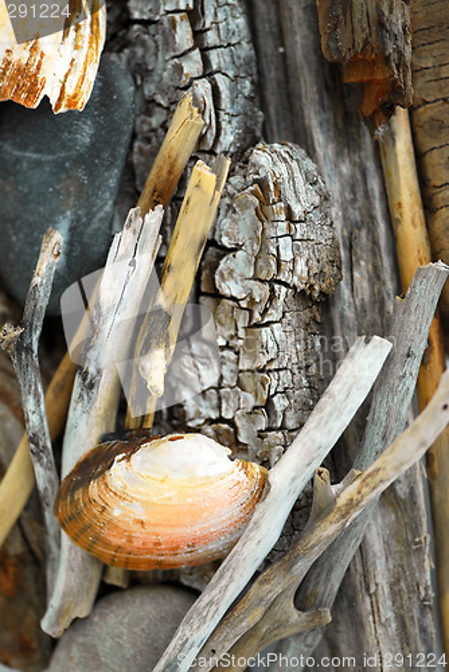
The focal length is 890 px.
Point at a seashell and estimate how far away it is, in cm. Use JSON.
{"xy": [157, 501], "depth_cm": 25.9}
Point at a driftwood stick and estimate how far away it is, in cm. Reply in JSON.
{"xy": [102, 395], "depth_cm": 28.0}
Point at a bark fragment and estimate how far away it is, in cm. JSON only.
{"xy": [268, 303], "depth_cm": 28.3}
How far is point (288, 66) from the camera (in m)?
0.299
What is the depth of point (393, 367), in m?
0.278
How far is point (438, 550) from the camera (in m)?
0.299
